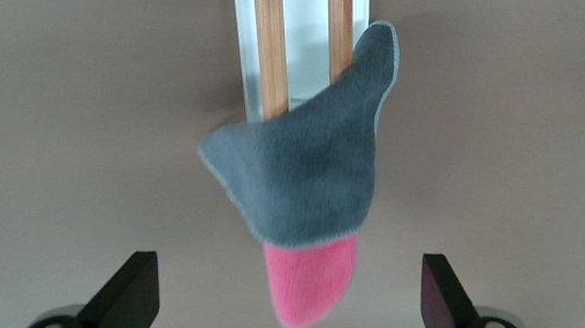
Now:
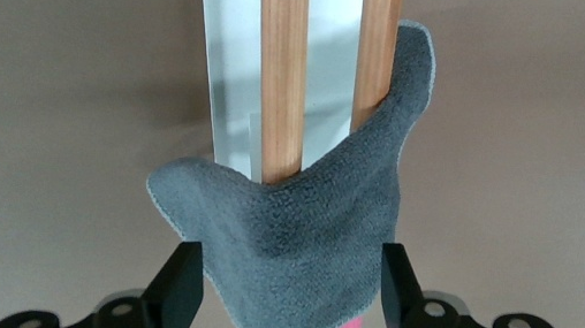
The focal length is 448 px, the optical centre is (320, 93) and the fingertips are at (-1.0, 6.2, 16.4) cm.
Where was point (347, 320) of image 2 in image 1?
[335, 237]
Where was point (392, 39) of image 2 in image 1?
[348, 27]
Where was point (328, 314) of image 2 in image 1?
[318, 227]
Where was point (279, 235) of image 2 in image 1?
[273, 153]
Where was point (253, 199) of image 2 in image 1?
[257, 129]
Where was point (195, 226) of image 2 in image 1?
[229, 168]
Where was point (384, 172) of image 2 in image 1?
[352, 122]
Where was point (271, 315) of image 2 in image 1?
[273, 219]
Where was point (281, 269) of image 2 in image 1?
[277, 181]
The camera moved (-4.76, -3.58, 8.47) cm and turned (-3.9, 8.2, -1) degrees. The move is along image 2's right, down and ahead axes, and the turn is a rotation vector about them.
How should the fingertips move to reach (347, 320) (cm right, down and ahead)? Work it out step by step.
Same point in image 1: (335, 237)
Lens distortion: small
Corrected for the turn = (335, 237) rotated by (3.9, -8.2, 1) degrees = (269, 204)
Disparity in y = 204 - 320 = -116 px
Pixels from centre = 204 - 93 = 111 px
Depth = (focal length · move down - pixels from centre · move ahead) / disparity = (448 · (-3.58) - 111 · 8.47) / (-116) = (-1603.84 - 940.17) / (-116) = -2544.01 / (-116) = 21.9 cm
Right of the camera = (x - centre x) · depth / focal length = (347 - 320) · 21.9 / 448 = 1.3 cm
Down from the camera = (y - centre y) · depth / focal length = (320 - 93) · 21.9 / 448 = 11.1 cm
From the fingertips = (right, down, depth) - fingertips = (1.3, 11.1, 21.9) - (-1.0, 6.2, 16.4) = (2.3, 4.9, 5.5) cm
If I closed now, would that point be between the fingertips? no
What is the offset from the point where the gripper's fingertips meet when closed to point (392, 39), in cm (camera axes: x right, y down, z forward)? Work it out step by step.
Same point in image 1: (348, 27)
Lens distortion: small
Corrected for the turn = (348, 27) rotated by (3.9, -8.2, 1) degrees = (285, -5)
Disparity in x = 285 - 392 = -107 px
Pixels from centre = 285 - 320 = -35 px
Depth = (focal length · move right - pixels from centre · move ahead) / disparity = (448 · (-4.76) - (-35) · 8.47) / (-107) = (-2132.48 - (-296.45)) / (-107) = -1836.03 / (-107) = 17.2 cm
Right of the camera = (x - centre x) · depth / focal length = (392 - 320) · 17.2 / 448 = 2.8 cm
Down from the camera = (y - centre y) · depth / focal length = (39 - 93) · 17.2 / 448 = -2.1 cm
From the fingertips = (right, down, depth) - fingertips = (2.8, -2.1, 17.2) - (-1.0, 6.2, 16.4) = (3.8, -8.3, 0.8) cm
If I closed now, would that point be between the fingertips? no
